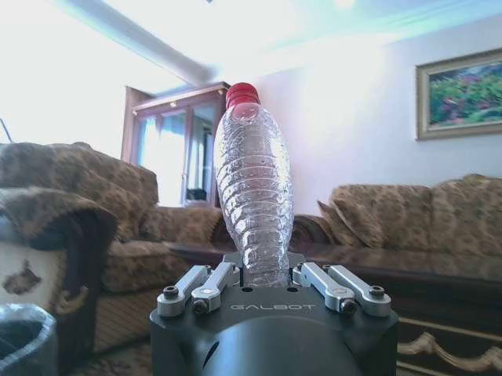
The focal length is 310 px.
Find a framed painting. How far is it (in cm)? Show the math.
Location: (459, 90)
Edges: (459, 58), (459, 135)
Span in pixels = 135 − 58 = 77 px
Physical span ≈ 61.6 cm
Depth = focal length × physical span ÷ span in pixels = 310 × 61.6 ÷ 77 = 248.0 cm
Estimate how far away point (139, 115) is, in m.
3.956
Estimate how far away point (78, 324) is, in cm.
111.0
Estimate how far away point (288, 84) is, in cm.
322.7
